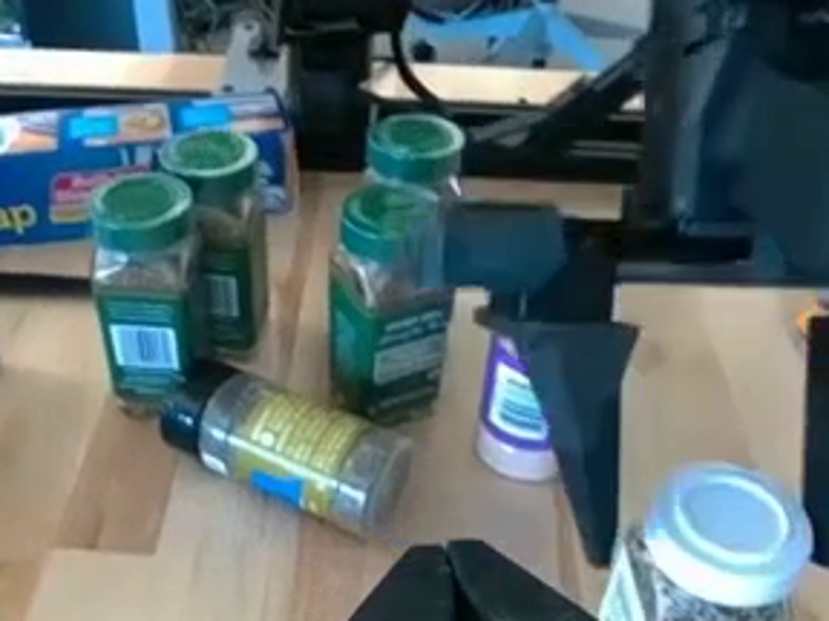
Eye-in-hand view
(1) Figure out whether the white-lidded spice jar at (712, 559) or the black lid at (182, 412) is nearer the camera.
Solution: white-lidded spice jar
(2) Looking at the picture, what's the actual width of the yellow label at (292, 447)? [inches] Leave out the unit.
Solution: 1.8
